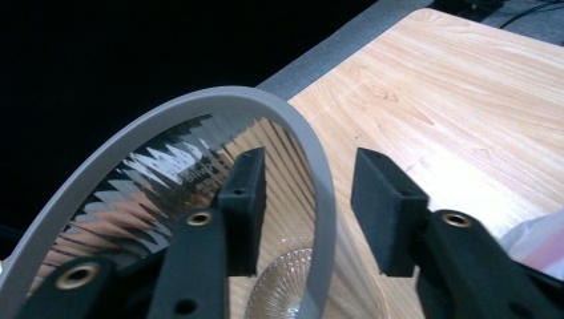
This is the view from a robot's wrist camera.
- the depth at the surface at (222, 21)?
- About 112.9 cm
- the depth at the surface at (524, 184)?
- About 31.5 cm
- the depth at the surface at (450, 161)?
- About 36.4 cm
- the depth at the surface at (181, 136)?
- About 22.2 cm
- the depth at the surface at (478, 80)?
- About 41.5 cm
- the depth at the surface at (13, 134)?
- About 100.7 cm
